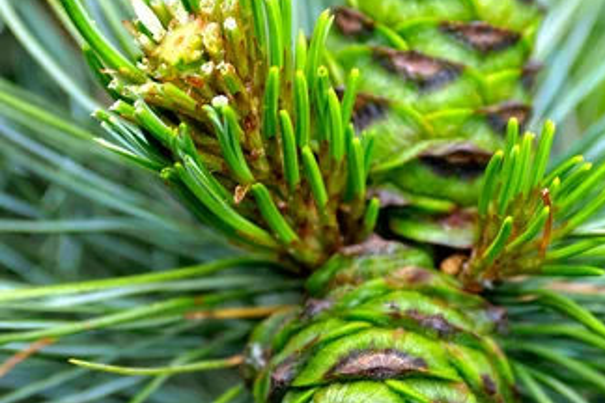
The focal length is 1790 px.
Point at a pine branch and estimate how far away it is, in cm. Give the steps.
Position in the image: (534, 209)
Edge pixels: (484, 282), (572, 157)
Apparent span = √((572 − 484)² + (282 − 157)²) = 153 px
Actual span ≈ 2.3 cm
Distance = focal length × actual span ÷ apparent span = 1790 × 2.3 ÷ 153 = 26.9 cm
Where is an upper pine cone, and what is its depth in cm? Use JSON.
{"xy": [443, 25], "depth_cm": 28.1}
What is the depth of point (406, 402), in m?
0.255
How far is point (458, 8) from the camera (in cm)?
28.3
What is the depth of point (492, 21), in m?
0.284
